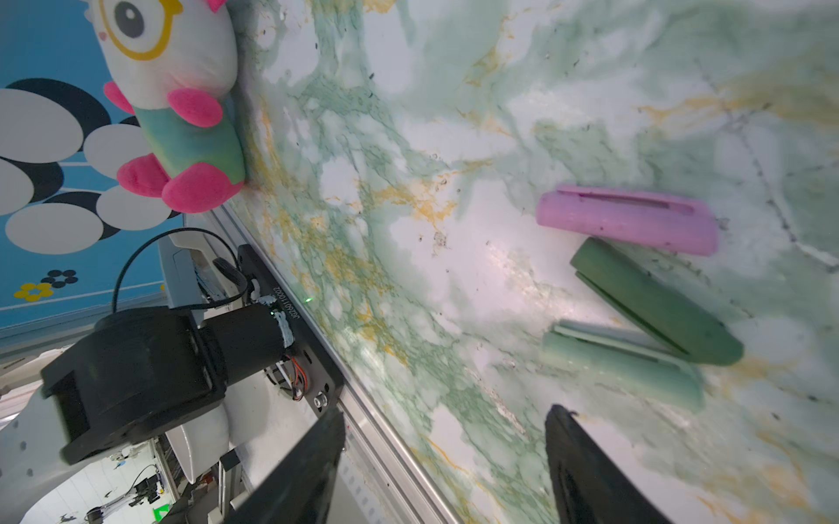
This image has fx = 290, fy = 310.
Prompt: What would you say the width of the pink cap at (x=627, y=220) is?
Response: roughly 1.8 centimetres

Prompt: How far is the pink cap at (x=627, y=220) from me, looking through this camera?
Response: roughly 10.6 centimetres

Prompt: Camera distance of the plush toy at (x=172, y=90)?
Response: roughly 22.6 centimetres

